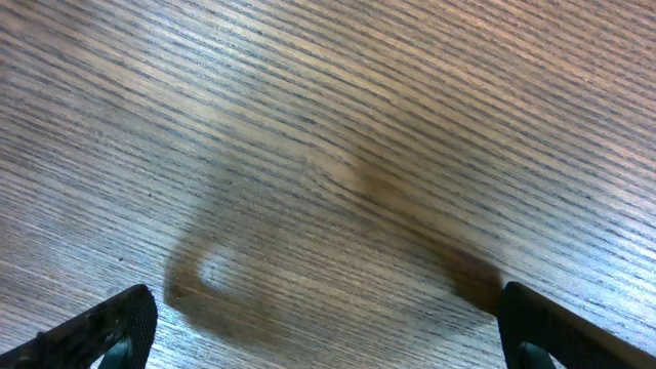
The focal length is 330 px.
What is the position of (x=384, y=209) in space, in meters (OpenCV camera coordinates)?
(0.016, 0.007, 0.098)

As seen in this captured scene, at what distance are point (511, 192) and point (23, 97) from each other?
0.148 meters

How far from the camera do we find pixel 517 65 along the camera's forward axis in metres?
0.091

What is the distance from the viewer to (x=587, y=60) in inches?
3.52

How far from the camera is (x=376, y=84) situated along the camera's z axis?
9.3cm

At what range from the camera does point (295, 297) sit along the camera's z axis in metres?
0.103

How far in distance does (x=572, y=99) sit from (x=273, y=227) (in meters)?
0.092

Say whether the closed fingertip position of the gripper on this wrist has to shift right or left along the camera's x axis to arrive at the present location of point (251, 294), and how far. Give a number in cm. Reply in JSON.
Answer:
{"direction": "left", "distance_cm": 2.3}

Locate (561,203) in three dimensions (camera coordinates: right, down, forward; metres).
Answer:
(0.067, 0.005, 0.095)

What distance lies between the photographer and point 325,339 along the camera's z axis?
10.5 cm

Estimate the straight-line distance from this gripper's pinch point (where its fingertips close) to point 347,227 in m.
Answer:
0.023

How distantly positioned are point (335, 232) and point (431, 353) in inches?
1.92

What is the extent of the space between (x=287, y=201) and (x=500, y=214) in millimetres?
62

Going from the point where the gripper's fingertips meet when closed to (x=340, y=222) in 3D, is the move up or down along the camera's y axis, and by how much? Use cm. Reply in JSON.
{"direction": "up", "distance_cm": 2.2}

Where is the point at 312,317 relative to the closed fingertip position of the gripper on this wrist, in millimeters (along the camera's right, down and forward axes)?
(-4, 8, 9)

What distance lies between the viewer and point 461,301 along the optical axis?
0.329ft

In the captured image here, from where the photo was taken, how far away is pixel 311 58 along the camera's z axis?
0.093m

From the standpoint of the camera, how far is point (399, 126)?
0.095 meters

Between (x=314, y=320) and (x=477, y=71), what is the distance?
88 millimetres

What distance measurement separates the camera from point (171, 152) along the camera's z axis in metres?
0.099

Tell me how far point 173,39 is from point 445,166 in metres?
0.086

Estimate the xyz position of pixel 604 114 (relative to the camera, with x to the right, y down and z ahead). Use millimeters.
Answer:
(76, -20, 91)
